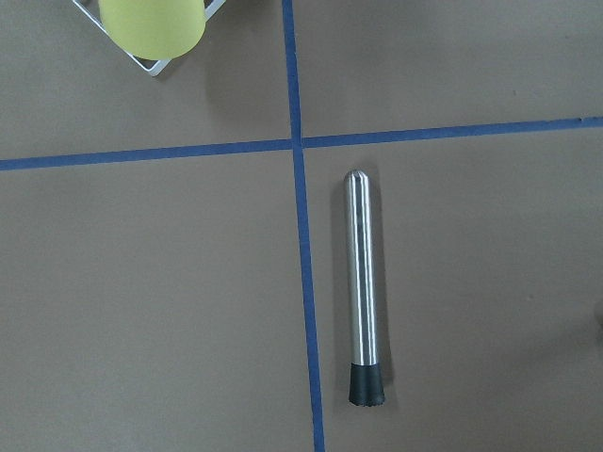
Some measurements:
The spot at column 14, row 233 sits 16 inches from the camera.
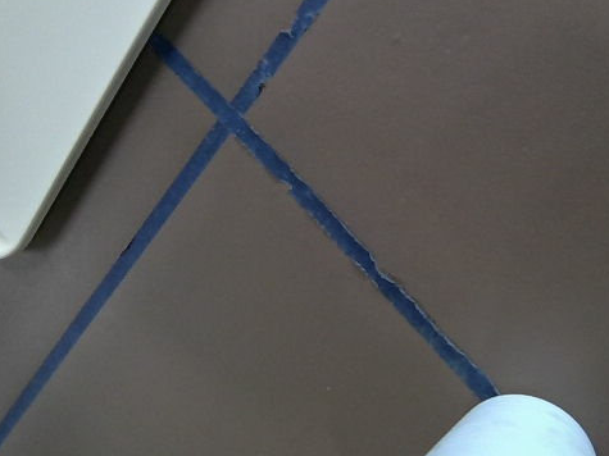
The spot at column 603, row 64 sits 9 inches from the camera.
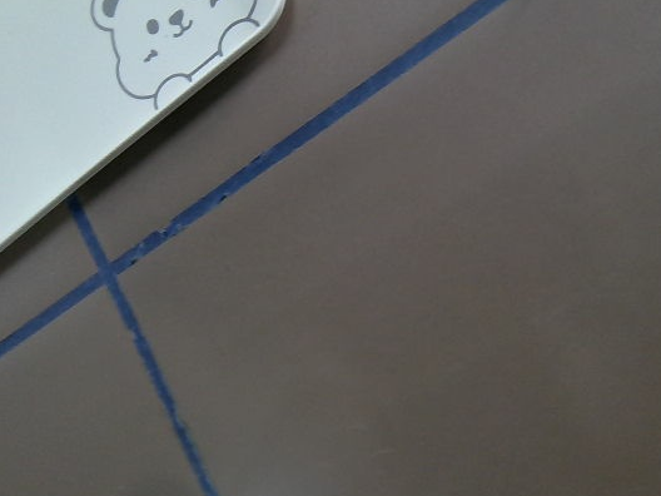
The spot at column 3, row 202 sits 16 inches from the camera.
